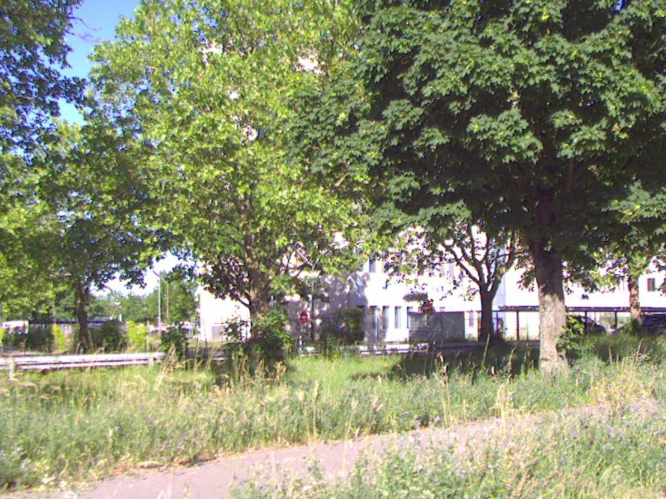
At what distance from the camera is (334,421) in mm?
9352

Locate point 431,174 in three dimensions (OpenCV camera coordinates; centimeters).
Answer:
(164, -119, 1359)

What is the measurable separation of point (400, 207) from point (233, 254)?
32162 millimetres

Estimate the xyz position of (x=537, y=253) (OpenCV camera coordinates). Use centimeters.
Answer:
(378, 8, 1510)

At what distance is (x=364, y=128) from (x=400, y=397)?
513 cm

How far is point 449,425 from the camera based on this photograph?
1000 cm

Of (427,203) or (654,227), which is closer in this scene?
(654,227)

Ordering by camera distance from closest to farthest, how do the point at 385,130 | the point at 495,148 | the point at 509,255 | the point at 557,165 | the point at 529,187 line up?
the point at 495,148
the point at 385,130
the point at 529,187
the point at 557,165
the point at 509,255

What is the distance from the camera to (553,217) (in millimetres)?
14901

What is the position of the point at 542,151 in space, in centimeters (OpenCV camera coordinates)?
(353, -159, 1387)

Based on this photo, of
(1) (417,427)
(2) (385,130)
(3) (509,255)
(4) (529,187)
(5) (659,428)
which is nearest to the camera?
(5) (659,428)

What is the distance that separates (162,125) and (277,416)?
43.4 feet

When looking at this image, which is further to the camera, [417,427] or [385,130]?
[385,130]

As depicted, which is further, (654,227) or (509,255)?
(509,255)

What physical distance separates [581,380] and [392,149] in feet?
19.6

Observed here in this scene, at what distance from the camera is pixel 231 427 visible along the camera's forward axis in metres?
8.49

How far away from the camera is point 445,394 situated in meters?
10.8

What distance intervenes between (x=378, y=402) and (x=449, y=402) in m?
2.13

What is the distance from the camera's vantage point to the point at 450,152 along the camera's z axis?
13.6 m

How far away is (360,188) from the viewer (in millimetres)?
29632

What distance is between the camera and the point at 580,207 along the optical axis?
1425 cm

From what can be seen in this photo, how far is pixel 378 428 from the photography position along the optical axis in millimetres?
9691

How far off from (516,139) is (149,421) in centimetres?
673
